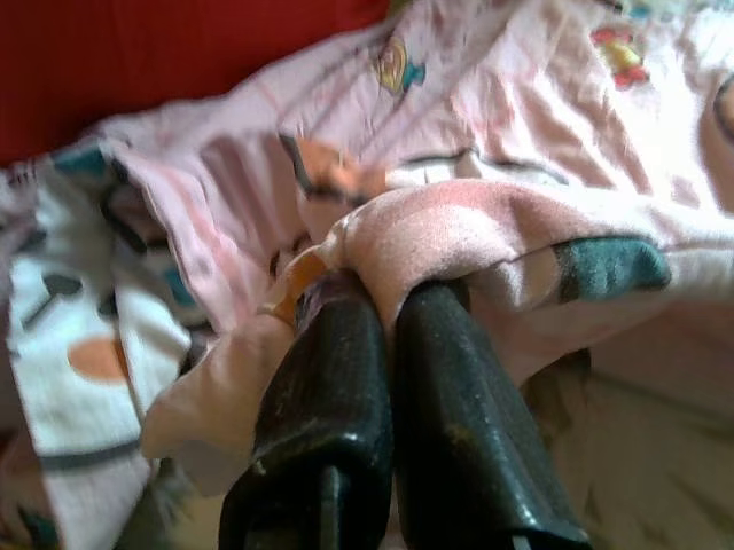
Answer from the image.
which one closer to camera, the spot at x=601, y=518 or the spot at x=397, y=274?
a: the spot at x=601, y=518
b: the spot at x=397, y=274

b

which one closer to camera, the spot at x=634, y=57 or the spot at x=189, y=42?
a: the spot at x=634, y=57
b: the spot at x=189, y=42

b

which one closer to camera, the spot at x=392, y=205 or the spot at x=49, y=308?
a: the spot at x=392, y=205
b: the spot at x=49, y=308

a

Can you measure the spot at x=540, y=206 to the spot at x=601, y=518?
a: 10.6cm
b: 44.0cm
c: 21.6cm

c

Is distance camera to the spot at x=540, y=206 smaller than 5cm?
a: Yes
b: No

b

